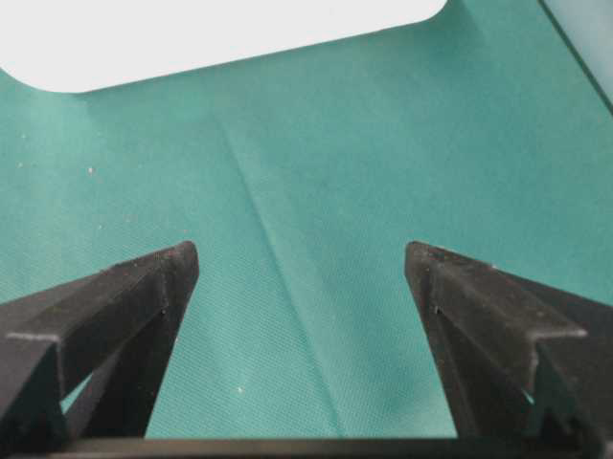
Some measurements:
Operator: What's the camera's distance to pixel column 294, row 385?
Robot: Close to 26.6 centimetres.
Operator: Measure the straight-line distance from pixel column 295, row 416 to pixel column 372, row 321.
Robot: That's roughly 5.6 centimetres.
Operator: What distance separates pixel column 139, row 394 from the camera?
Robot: Estimated at 12.9 centimetres.
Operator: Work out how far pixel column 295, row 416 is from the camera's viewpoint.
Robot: I'd say 26.1 centimetres.
